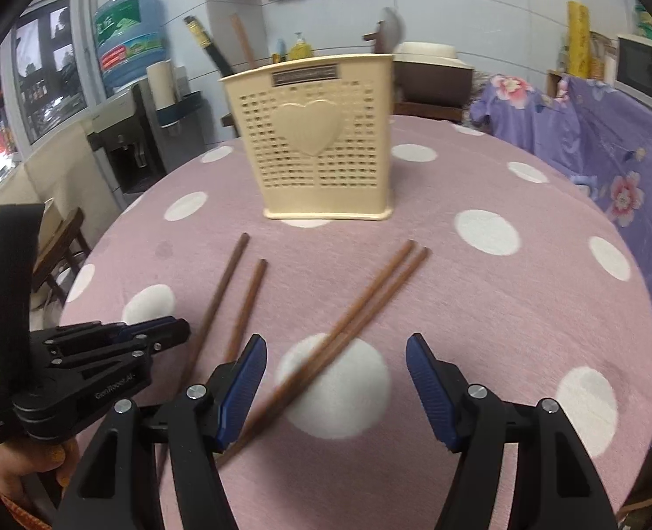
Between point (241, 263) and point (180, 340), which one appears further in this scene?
point (241, 263)

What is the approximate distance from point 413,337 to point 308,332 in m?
0.088

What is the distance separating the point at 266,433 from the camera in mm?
132

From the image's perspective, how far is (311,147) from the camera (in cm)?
21.5

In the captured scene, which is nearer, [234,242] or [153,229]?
[234,242]

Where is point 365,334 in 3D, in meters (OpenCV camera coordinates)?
(0.026, 0.046, 0.173)

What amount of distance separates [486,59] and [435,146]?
90.0cm

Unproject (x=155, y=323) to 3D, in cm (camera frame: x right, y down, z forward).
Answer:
(-12.4, 4.1, 16.4)

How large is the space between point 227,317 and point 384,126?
0.194m

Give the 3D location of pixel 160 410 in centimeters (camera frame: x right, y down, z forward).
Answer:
(-5.5, 4.7, 6.7)

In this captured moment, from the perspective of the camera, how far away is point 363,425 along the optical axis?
0.428 feet

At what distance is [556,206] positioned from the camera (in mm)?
246

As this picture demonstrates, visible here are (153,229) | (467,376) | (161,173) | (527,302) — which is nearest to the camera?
(467,376)

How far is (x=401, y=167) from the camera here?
33.5 cm

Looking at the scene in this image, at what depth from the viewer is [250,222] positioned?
0.283 meters

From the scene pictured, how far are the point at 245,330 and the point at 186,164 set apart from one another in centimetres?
45.6

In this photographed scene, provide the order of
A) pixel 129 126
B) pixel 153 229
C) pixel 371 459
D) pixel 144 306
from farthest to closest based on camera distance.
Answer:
pixel 129 126 > pixel 153 229 > pixel 144 306 > pixel 371 459

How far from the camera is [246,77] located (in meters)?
0.173

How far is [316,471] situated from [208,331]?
12.8 cm

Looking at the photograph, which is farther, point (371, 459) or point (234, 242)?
point (234, 242)

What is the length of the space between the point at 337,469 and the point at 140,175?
1127 millimetres

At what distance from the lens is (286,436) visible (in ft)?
0.428

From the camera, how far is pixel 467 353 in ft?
0.493
